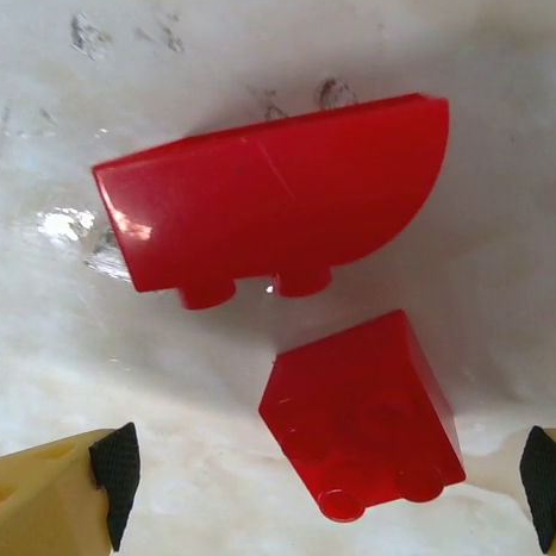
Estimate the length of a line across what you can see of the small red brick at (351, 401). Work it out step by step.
Physical size ≈ 3.5 cm
Opposite edges: (327, 337), (389, 502)
Apparent size = √((389 − 327)² + (502 − 337)²) = 176 px
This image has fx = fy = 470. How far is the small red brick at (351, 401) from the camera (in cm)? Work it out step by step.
Depth = focal length × physical size / apparent size = 470 × 3.5 / 176 = 9.3 cm
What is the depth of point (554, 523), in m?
0.082
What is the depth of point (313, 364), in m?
0.095
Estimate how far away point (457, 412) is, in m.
0.108
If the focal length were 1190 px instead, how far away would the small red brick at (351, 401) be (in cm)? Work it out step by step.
Depth = focal length × physical size / apparent size = 1190 × 3.5 / 176 = 23.7 cm
